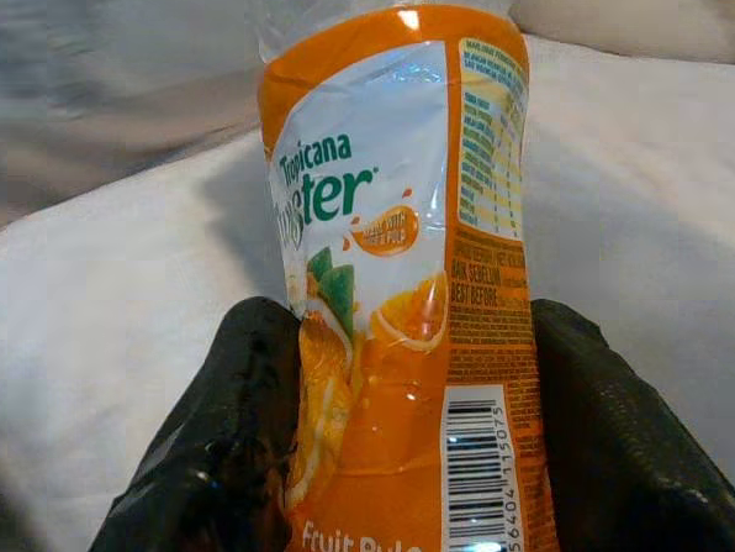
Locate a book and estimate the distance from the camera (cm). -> There isn't a book in this view.
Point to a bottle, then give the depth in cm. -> column 401, row 294, 7 centimetres
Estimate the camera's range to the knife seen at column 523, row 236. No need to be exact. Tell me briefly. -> I don't see any knife in this image.
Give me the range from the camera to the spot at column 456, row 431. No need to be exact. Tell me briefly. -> The depth is 7 centimetres.
